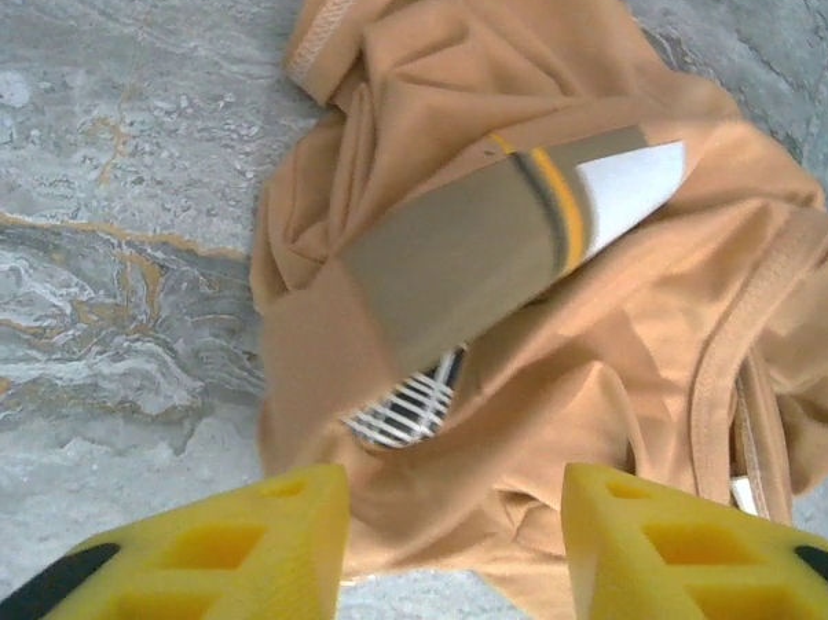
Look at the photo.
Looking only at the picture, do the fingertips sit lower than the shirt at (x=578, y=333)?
yes
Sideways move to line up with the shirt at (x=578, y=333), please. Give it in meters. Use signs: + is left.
-0.040
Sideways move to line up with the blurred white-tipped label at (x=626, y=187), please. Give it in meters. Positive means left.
-0.046
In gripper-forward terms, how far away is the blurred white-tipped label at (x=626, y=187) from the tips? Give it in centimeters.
7.6
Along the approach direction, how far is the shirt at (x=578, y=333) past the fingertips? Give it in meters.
0.083
